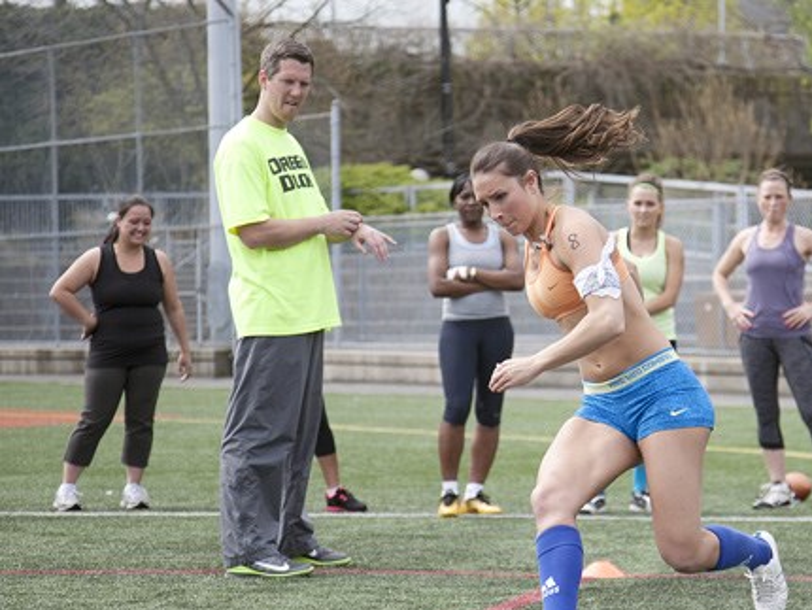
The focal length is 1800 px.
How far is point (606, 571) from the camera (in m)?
8.141
